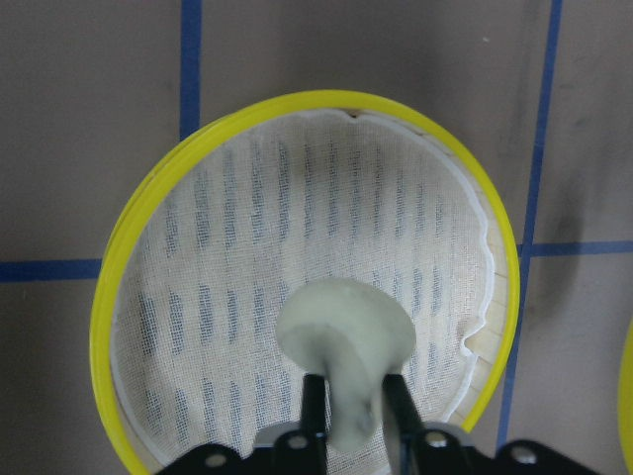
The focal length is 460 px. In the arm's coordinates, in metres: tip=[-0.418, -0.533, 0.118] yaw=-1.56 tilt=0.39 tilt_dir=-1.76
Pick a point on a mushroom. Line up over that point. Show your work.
Mushroom: at (347, 341)
Going straight down, the gripper lands at: (354, 403)
Offset right in the picture ≈ -0.001 m
Offset up in the picture ≈ 0.022 m
Picture right, in the arm's axes = (cos(yaw), sin(yaw)) = (cos(-1.56), sin(-1.56)) = (0.011, -1.000)
Picture up, in the arm's axes = (-sin(yaw), cos(yaw)) = (1.000, 0.011)
Move = offset right × picture right + offset up × picture up = -0.001 × (0.011, -1.000) + 0.022 × (1.000, 0.011) = (0.022, 0.001) m
Target = tip + move = (-0.418, -0.533) + (0.022, 0.001) = (-0.396, -0.532) m
Distance to move = √(0.022² + 0.001²) = 0.022 m
Already lined up (within 0.02 m)? 0.022 ≥ 0.02, so no
